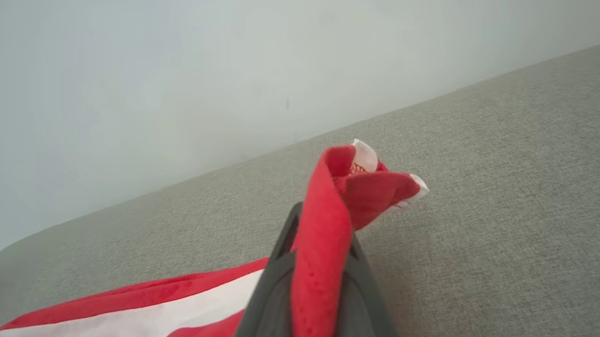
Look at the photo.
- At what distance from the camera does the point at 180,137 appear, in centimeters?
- Maybe 57.5 centimeters.
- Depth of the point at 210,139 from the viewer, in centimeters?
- Close to 56.5 centimeters.
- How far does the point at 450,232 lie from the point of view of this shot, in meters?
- About 0.172 meters from the camera.
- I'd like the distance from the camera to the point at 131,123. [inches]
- That's 22.7 inches.
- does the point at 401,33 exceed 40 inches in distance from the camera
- No
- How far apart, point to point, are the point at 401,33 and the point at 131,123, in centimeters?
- That's roughly 46.4 centimeters.
